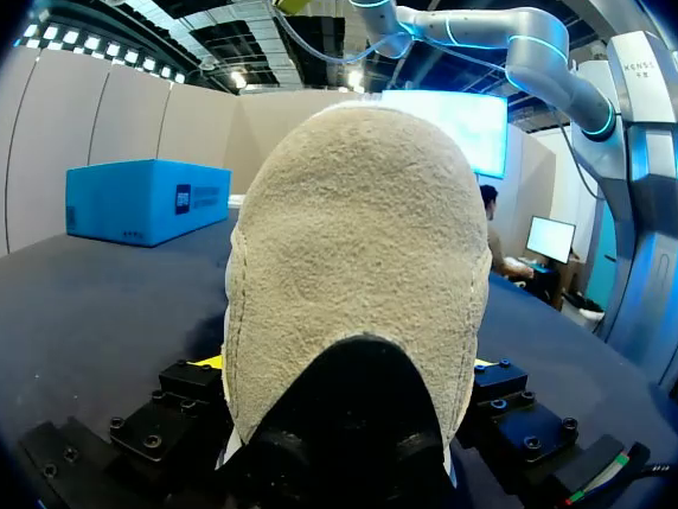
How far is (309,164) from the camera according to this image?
63 mm

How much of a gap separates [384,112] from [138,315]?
0.223 meters

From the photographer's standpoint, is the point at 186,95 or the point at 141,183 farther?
the point at 186,95

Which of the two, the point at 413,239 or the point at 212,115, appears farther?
the point at 212,115

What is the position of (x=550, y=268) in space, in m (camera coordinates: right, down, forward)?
(2.028, 0.137, 1.772)

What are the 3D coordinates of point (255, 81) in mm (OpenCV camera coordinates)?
(-1872, -3816, 4355)

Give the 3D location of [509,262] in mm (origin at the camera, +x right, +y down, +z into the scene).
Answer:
(1430, 70, 1763)

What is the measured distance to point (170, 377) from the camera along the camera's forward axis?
5.8 centimetres

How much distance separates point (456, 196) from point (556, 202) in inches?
129.45

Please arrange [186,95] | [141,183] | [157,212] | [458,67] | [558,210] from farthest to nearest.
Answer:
[458,67] → [558,210] → [186,95] → [157,212] → [141,183]

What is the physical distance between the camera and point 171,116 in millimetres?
1706

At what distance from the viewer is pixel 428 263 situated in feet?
0.196

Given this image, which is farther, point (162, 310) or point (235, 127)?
point (235, 127)

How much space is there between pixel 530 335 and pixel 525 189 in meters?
2.564

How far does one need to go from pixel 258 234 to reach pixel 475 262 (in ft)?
0.198

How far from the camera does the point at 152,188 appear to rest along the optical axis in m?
0.298

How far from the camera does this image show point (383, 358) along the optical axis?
2.00 inches

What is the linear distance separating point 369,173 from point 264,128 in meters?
2.672

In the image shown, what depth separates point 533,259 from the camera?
2.034 metres

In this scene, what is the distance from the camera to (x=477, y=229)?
65mm

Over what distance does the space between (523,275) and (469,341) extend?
7.080 ft

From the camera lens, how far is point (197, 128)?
198.9cm

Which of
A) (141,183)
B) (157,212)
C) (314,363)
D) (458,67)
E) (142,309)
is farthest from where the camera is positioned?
(458,67)
